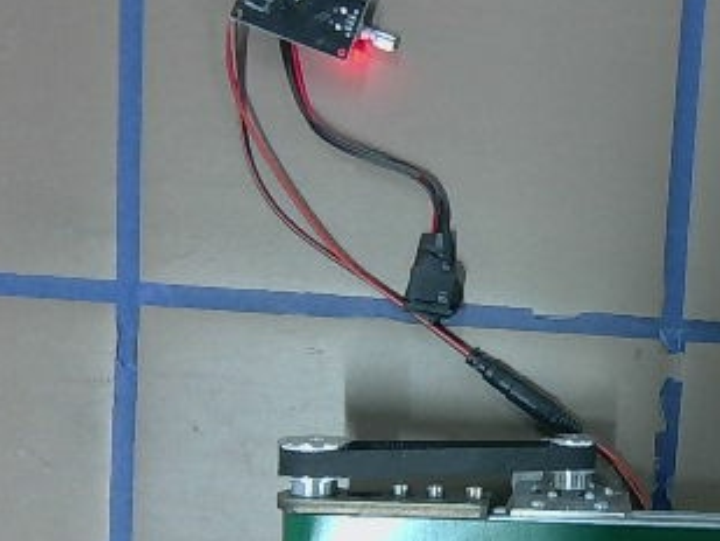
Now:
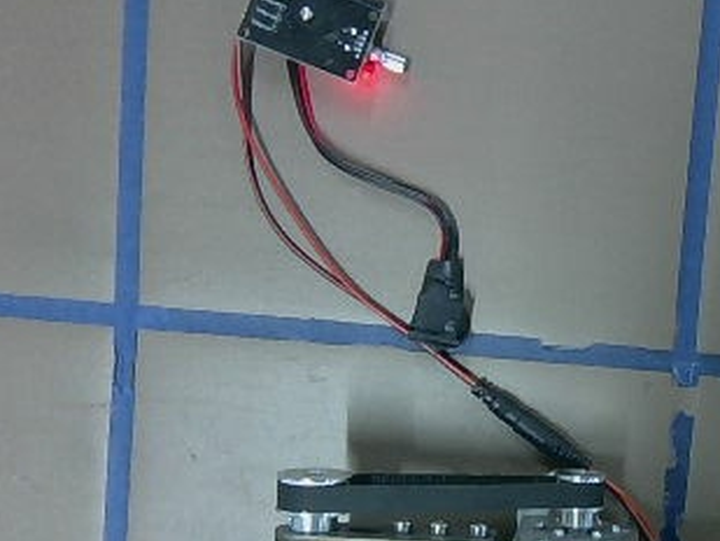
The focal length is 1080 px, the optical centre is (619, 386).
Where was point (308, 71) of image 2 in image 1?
[300, 50]
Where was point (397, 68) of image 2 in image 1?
[387, 47]
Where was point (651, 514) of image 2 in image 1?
[641, 476]
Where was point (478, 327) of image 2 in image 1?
[471, 298]
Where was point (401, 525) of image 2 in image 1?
[399, 489]
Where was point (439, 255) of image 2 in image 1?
[431, 228]
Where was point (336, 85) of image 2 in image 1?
[328, 63]
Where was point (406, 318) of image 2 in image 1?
[400, 290]
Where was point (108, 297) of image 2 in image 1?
[110, 275]
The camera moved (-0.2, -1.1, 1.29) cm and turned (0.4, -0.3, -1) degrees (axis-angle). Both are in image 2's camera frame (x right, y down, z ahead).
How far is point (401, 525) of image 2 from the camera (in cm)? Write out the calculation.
In image 1: (399, 489)
Lens distortion: small
Corrected for the turn = (399, 489) rotated by (-0.4, 0.3, 1) degrees = (403, 493)
Shift in y = 493 - 525 = -32 px
Pixels from centre = 493 - 386 = 107 px
Depth = (focal length * move down - pixels from centre * move ahead) / shift = (1080 * (-1.1) - 107 * 1.29) / (-32) = (-1188 - 138.03) / (-32) = -1326.03 / (-32) = 41.4 cm
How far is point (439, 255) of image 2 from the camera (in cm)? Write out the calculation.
In image 1: (431, 228)
Lens distortion: small
Corrected for the turn = (431, 228) rotated by (-0.4, 0.3, 1) degrees = (440, 233)
Shift in y = 233 - 255 = -22 px
Pixels from centre = 233 - 386 = -153 px
Depth = (focal length * move down - pixels from centre * move ahead) / shift = (1080 * (-1.1) - (-153) * 1.29) / (-22) = (-1188 - (-197.37)) / (-22) = -990.63 / (-22) = 45.0 cm
